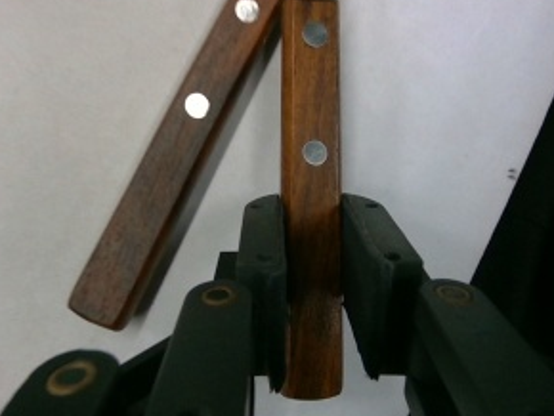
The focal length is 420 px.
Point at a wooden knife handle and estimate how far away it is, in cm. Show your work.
Pixel: (128, 262)
Opposite edges: (155, 137), (209, 166)
Span in the image = sqrt((209 - 155)^2 + (166 - 137)^2) = 61 px
Actual span ≈ 1.5 cm
Distance = focal length * actual span / span in the image = 420 * 1.5 / 61 = 10.3 cm
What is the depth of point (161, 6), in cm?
11.3
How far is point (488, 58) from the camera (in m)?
0.113
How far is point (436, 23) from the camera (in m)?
0.113
